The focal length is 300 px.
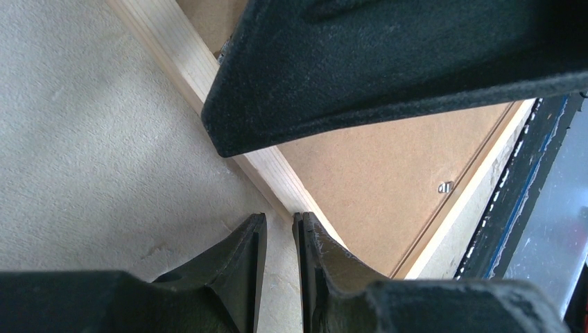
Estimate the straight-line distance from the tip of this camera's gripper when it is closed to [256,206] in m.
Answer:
0.02

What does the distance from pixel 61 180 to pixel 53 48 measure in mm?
45

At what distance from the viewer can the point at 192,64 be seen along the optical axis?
0.11 meters

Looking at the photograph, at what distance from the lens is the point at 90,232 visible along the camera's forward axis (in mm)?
114

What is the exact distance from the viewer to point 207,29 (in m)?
0.12

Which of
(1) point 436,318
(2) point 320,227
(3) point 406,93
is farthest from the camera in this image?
(2) point 320,227

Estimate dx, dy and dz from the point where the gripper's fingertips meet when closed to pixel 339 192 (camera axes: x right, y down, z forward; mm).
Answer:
(32, -11, 30)

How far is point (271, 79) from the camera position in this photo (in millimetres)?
61

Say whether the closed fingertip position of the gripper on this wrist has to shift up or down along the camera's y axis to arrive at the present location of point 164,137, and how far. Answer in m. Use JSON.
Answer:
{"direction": "up", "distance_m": 0.038}

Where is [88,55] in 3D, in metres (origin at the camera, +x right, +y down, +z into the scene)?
(-0.074, -0.040, 0.103)

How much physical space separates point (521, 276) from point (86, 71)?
21.46 inches

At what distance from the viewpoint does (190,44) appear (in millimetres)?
107

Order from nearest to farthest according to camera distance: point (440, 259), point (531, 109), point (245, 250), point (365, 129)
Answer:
point (245, 250) → point (365, 129) → point (440, 259) → point (531, 109)

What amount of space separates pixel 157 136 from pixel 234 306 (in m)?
0.08

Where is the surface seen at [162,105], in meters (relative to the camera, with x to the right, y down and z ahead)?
(-0.055, -0.026, 0.120)

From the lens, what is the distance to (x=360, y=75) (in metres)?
0.06

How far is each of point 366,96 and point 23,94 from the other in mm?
109

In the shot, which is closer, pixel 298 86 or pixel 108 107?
pixel 298 86

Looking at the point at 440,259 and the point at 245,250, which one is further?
the point at 440,259

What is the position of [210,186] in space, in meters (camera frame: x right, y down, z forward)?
(-0.041, 0.008, 0.138)

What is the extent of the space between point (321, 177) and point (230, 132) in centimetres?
10.5

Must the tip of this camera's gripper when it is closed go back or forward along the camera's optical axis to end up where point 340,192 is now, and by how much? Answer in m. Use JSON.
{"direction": "forward", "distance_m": 0.030}

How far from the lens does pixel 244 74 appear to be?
0.197ft

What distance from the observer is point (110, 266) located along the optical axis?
0.12 meters

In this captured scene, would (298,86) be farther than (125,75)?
No

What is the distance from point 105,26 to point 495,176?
371 millimetres

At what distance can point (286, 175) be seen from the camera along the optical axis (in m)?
0.14
